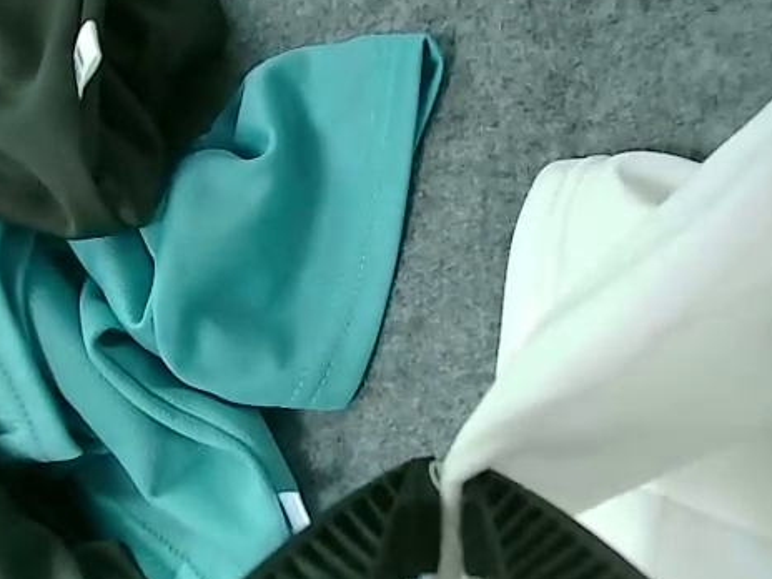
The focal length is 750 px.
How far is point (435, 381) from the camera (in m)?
0.206
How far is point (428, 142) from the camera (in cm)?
21.4
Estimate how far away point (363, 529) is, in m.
0.108
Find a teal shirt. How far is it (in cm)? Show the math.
Pixel: (115, 353)
Edge pixels: (34, 459), (441, 74)
Span in the image = sqrt((441 - 34)^2 + (459 - 74)^2) = 560 px
Actual span ≈ 16.0 cm
Depth = focal length * actual span / span in the image = 750 * 16.0 / 560 = 21.4 cm
